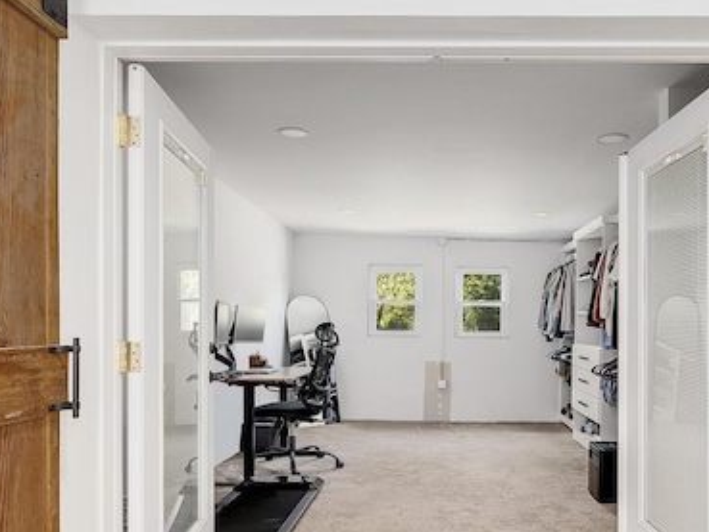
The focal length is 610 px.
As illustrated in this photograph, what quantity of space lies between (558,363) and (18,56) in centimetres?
618

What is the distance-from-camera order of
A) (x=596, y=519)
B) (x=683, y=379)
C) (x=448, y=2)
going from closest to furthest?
(x=448, y=2) < (x=683, y=379) < (x=596, y=519)

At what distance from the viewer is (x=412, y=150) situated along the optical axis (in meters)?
3.77

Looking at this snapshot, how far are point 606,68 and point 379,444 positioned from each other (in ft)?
13.9

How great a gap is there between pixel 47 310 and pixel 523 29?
1443 millimetres

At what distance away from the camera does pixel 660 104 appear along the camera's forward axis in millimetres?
2773

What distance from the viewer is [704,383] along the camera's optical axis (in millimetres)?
1900

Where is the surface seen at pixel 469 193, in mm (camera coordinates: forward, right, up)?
(4842, 940, 579)

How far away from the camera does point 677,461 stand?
2.07 metres

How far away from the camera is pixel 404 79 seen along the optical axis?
2693 millimetres

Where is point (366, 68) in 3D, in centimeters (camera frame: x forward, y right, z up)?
(260, 6, 81)

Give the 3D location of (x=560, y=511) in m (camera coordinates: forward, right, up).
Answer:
(3.44, 1.25, -1.50)

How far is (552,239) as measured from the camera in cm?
698

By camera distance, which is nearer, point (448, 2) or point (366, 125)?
point (448, 2)

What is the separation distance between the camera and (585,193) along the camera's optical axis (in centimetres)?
461

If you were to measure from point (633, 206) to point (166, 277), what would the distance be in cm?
194

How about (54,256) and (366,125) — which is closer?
(54,256)

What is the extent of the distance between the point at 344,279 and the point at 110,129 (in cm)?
557

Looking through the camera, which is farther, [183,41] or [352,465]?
[352,465]

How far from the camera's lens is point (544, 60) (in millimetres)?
1817

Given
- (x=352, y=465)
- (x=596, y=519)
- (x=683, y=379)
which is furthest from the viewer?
(x=352, y=465)

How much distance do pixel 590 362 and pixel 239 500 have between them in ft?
9.91

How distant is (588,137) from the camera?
3.35 meters
